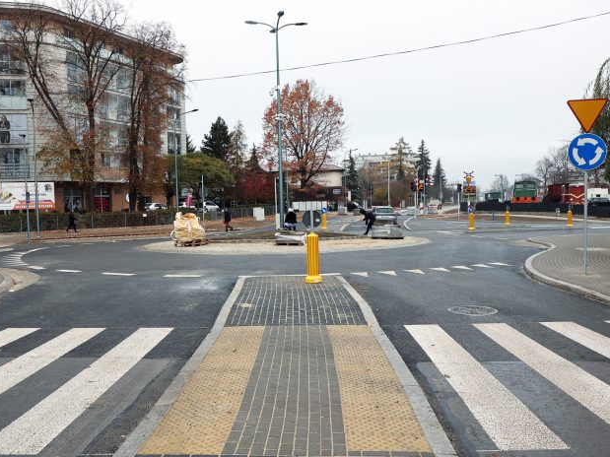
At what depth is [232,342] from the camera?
22.3 feet

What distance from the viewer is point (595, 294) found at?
32.4 feet

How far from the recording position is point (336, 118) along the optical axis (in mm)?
57742

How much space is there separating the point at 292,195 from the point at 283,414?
60976 mm

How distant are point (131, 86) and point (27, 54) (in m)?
7.75

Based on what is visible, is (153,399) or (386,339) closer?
(153,399)

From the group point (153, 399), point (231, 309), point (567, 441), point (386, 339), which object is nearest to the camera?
point (567, 441)

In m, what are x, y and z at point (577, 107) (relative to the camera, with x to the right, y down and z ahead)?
(5.90, -2.61, 11.52)

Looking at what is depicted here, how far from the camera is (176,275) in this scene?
44.9 ft

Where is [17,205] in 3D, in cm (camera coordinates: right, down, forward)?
(-2072, -167, 3726)

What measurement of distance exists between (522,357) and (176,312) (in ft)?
18.0

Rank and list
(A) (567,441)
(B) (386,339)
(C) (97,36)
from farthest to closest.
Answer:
(C) (97,36) → (B) (386,339) → (A) (567,441)

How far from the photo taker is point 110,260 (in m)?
18.3

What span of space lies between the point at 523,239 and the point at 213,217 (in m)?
36.2

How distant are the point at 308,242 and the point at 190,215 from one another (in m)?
13.3

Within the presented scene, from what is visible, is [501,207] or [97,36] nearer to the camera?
[97,36]

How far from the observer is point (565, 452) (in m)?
3.84

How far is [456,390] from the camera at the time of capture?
16.8 feet

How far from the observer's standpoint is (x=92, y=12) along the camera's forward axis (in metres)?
39.1

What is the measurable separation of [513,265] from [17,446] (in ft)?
45.5

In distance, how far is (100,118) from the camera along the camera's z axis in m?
45.7

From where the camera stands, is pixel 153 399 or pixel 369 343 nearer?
pixel 153 399

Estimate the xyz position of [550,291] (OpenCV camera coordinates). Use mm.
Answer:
(4971, 1270, 10789)
